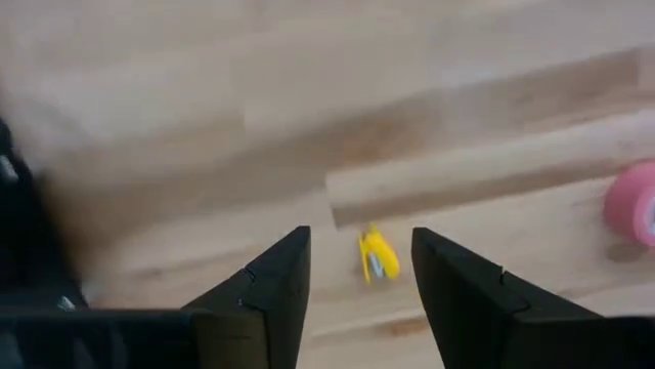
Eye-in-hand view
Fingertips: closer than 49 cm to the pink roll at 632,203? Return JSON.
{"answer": true}
